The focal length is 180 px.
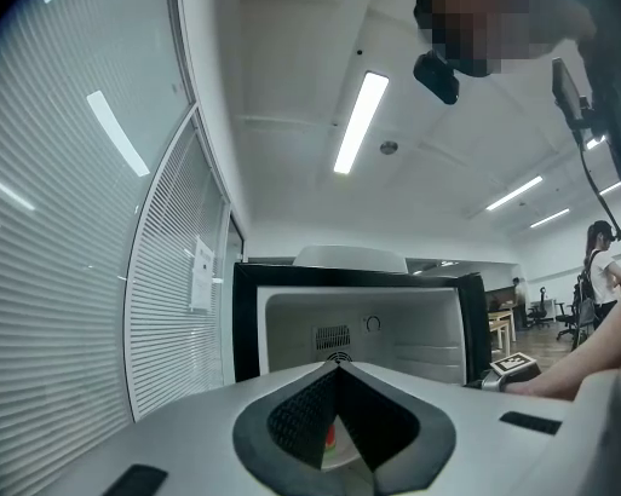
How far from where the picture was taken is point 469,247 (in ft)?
11.712

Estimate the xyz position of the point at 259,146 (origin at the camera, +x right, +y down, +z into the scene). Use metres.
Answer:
(-0.785, -1.536, 2.653)

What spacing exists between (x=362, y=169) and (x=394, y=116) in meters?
1.048

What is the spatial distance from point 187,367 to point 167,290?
45.9 cm

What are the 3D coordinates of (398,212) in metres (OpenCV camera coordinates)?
(1.819, -0.786, 3.562)

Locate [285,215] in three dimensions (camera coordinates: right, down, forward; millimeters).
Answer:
(-442, -558, 3205)

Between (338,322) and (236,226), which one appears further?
(236,226)

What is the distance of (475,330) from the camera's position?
255mm

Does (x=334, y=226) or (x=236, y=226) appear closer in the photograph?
(x=236, y=226)

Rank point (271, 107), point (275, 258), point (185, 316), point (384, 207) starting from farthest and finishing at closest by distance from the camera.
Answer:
point (384, 207) > point (275, 258) > point (271, 107) > point (185, 316)

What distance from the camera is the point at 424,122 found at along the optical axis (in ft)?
7.114

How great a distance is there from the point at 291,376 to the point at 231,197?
2211 millimetres

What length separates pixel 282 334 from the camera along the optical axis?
350 millimetres

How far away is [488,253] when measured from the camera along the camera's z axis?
362.1 centimetres

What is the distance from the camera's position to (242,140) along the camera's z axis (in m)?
2.304

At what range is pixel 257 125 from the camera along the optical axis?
7.632 feet

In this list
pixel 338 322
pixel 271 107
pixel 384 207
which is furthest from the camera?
pixel 384 207

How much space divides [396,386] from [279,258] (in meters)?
2.957

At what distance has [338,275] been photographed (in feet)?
0.672

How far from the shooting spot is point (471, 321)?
0.877 feet

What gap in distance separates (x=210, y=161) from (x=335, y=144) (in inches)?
76.00

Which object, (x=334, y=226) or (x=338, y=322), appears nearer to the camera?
(x=338, y=322)

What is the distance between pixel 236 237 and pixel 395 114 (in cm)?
280.5
